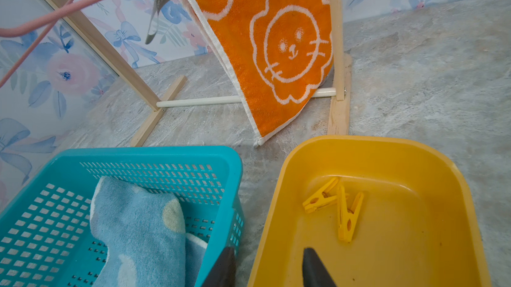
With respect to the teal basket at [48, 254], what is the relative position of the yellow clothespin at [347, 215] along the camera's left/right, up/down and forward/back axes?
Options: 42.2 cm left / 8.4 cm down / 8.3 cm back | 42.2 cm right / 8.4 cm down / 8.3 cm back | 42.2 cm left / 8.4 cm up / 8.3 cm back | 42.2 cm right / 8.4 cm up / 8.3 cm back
42.2 cm right / 8.4 cm up / 8.3 cm back
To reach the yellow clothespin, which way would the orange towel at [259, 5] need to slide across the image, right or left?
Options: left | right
right
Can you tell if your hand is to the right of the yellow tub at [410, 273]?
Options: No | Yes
No
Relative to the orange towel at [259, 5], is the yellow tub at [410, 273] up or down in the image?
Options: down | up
down
